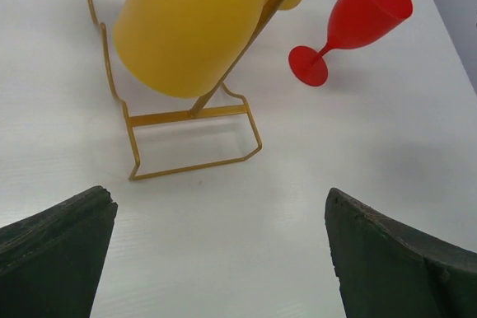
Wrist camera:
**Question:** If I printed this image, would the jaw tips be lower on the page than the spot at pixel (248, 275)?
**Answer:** No.

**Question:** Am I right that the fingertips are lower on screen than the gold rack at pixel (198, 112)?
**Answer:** Yes.

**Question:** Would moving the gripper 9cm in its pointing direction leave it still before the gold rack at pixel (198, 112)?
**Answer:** Yes.

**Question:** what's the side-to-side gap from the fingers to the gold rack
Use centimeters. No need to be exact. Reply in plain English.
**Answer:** Roughly 3cm left for the gold rack.

